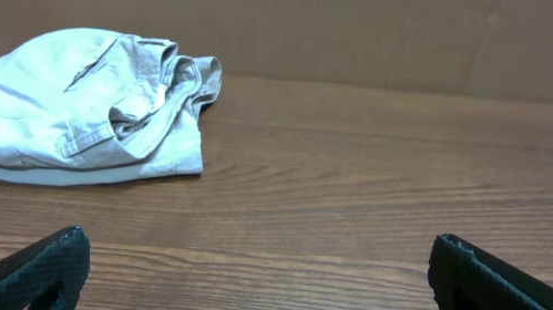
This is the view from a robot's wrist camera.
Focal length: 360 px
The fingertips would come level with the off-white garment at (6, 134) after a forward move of 21.8 centimeters.
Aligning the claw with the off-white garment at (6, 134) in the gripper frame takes 23.6 centimeters to the left and 8.4 centimeters down.
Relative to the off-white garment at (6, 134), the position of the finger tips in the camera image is lower.
